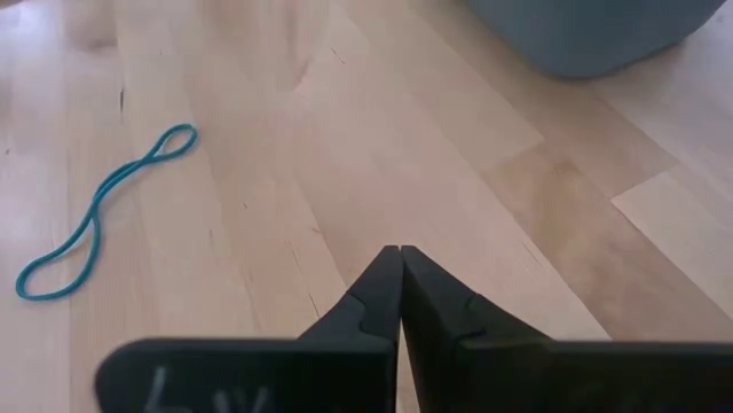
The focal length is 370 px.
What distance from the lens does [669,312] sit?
0.161 metres

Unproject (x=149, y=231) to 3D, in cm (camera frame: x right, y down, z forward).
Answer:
(-12.9, 1.4, 22.2)

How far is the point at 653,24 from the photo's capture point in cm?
19.9

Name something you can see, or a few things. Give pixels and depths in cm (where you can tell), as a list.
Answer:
- teal band (93,212)
- bin (584,33): 20.1 cm

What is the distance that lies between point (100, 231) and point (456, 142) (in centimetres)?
22.5

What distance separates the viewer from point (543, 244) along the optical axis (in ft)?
0.607

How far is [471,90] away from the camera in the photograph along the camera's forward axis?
0.248 m

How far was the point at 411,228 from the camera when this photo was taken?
200 millimetres

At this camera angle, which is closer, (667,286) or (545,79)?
(667,286)

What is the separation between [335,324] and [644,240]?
18.3cm

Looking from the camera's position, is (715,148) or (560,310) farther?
(715,148)

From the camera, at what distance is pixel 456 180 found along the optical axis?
21.2 cm

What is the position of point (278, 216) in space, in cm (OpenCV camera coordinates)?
(-5.0, 0.5, 21.5)

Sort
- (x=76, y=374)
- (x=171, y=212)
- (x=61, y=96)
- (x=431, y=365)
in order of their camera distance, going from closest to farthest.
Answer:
1. (x=431, y=365)
2. (x=76, y=374)
3. (x=171, y=212)
4. (x=61, y=96)

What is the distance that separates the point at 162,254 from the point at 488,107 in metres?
0.218

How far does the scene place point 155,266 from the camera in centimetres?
20.8

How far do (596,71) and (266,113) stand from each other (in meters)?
0.217

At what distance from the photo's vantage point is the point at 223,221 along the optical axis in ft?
0.715
